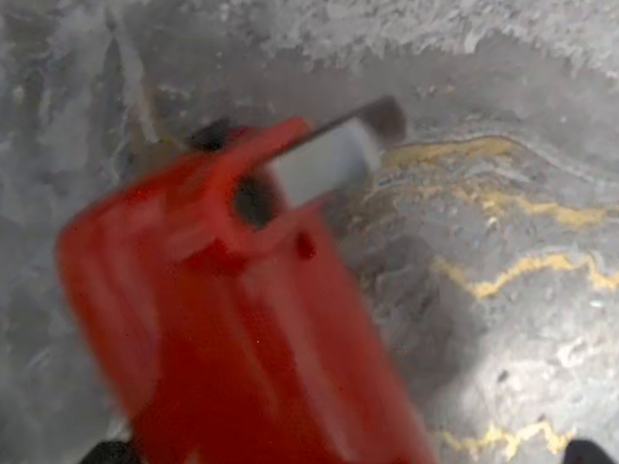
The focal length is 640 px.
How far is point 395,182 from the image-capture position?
111 mm

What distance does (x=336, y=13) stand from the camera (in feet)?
0.34

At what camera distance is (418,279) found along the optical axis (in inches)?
4.54

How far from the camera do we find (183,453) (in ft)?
0.28

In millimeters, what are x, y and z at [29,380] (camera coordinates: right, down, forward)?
(-47, 22, 117)

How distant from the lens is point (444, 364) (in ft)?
0.39

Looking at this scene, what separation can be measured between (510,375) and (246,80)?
6.9 centimetres

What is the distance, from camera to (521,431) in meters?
0.12

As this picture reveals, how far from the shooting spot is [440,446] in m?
0.12

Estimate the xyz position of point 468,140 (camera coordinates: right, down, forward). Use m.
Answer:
(0.028, -0.016, 0.110)

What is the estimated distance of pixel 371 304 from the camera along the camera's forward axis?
0.381ft

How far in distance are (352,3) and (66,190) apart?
0.06 metres

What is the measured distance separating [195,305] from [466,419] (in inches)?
2.54

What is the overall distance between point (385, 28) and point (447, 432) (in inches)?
2.73
